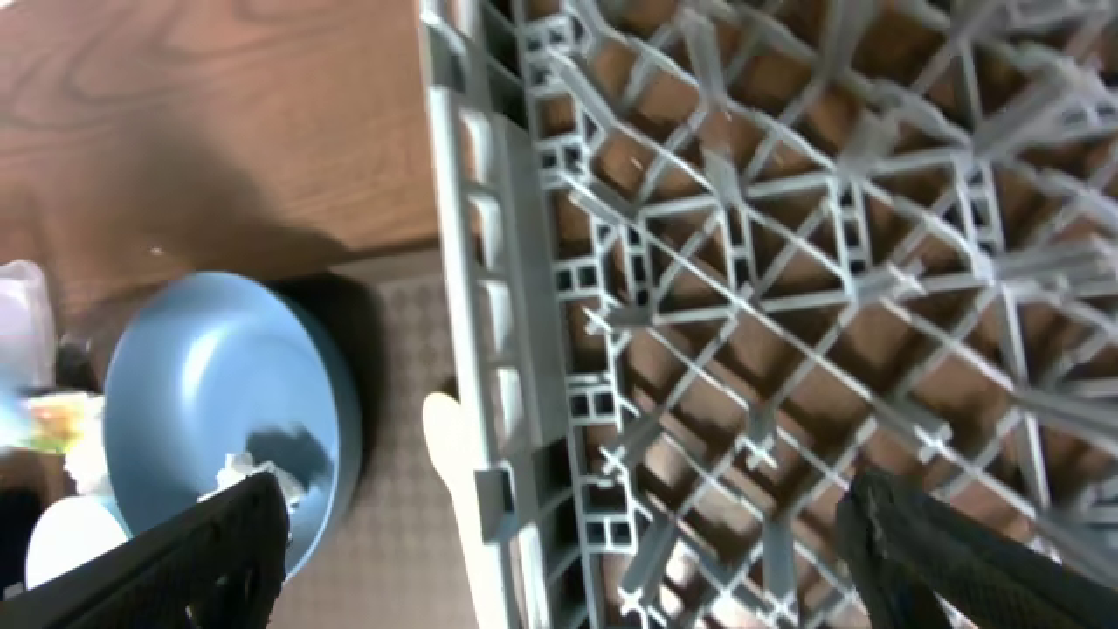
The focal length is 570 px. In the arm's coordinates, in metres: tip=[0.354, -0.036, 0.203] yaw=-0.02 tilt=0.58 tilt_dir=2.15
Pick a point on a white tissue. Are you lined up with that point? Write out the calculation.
White tissue: pixel (234, 462)
Going straight down, the gripper lands at: (695, 396)
Offset right in the picture ≈ -0.296 m
Offset up in the picture ≈ -0.056 m
Picture right, in the arm's axes = (cos(yaw), sin(yaw)) = (cos(-0.02), sin(-0.02)) = (1.000, -0.020)
Picture up, in the arm's axes = (-sin(yaw), cos(yaw)) = (0.020, 1.000)
Move = offset right × picture right + offset up × picture up = -0.296 × (1.000, -0.020) + (-0.056) × (0.020, 1.000) = (-0.297, -0.050) m
Goal = tip + move = (0.354, -0.036) + (-0.297, -0.050) = (0.057, -0.086) m
Length of the move = √((-0.297)² + (-0.050)²) = 0.301 m
Lined up (within 0.02 m)? 0.301 ≥ 0.02, so no
